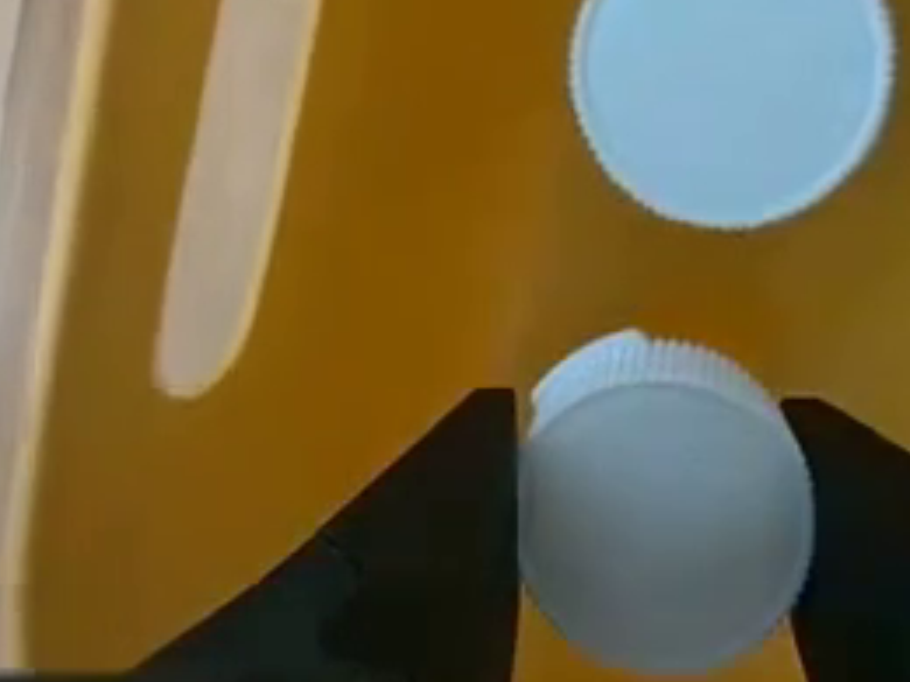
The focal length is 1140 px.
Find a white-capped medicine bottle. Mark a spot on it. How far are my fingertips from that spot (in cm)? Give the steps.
Where the fingertips would meet: at (654, 443), depth ≈ 11.0 cm
White-capped medicine bottle: at (663, 522), depth ≈ 9.0 cm
Forward = object depth - fingertip depth = 9.0 - 11.0 = -2.0 cm
Right of the fingertips ≈ -0.1 cm
Down from the fingertips ≈ 0.3 cm
Distance = √(forward² + right² + down²) = √((-2.0)² + (-0.1)² + 0.3²) = 2.0 cm
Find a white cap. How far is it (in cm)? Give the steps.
Location: (610, 445)
Edge pixels: (666, 341), (666, 676)
Size in pixels = 676 - 341 = 335 px
Actual size ≈ 2.7 cm
Depth = focal length · actual size / size in pixels = 1140 · 2.7 / 335 = 9.2 cm
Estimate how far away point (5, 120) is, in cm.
18.9
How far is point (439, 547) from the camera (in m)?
0.073
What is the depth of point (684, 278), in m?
0.156
